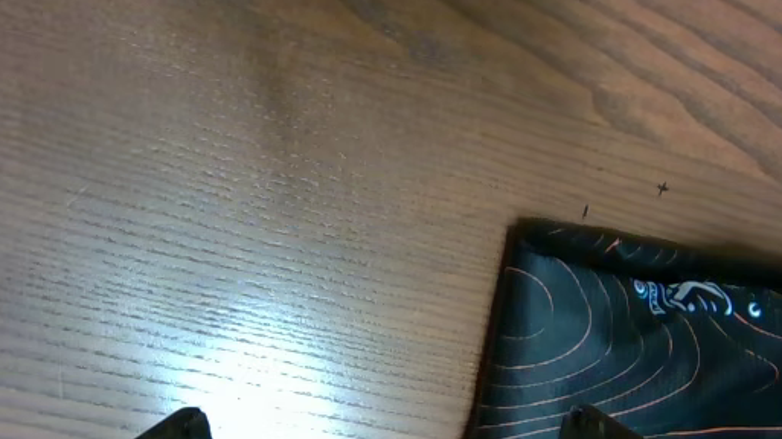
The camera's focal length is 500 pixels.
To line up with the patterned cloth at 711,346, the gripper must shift right.
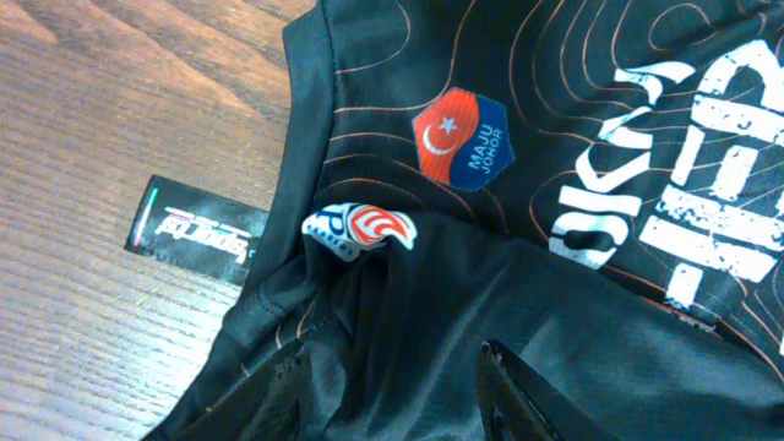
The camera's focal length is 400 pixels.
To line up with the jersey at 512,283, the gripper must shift right.
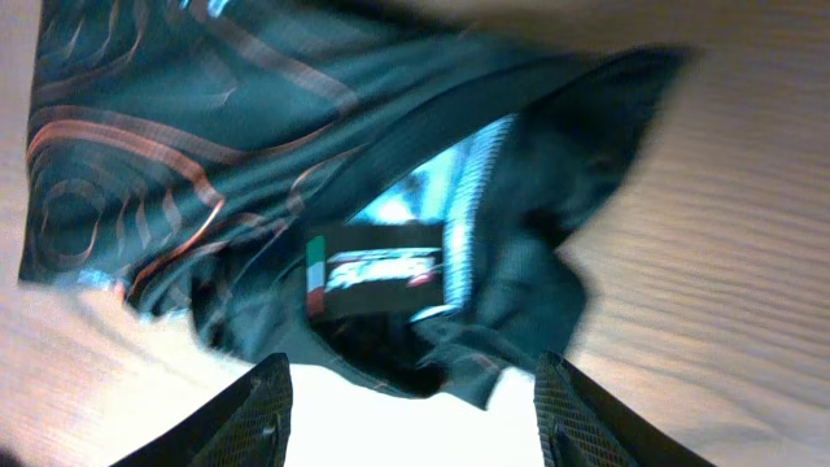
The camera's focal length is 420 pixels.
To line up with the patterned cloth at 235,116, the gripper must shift left.
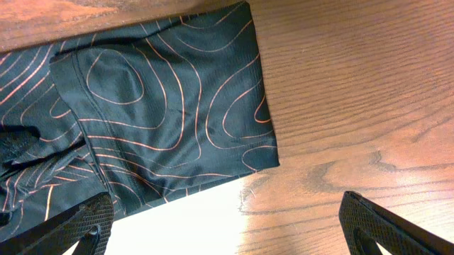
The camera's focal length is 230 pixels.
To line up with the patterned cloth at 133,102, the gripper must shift left.
